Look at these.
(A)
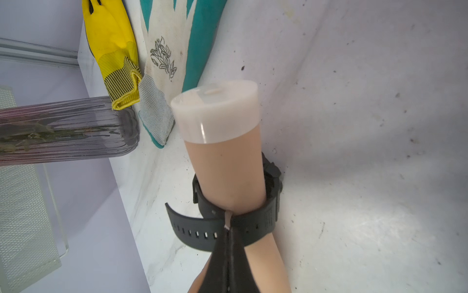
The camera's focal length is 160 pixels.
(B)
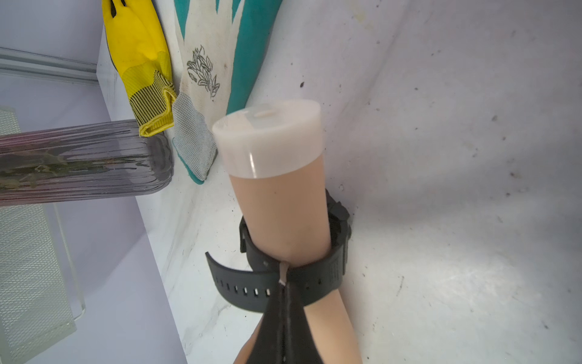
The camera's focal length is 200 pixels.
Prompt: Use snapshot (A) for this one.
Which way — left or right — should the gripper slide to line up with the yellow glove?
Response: Left

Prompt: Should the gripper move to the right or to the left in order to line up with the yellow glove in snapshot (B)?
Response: Left

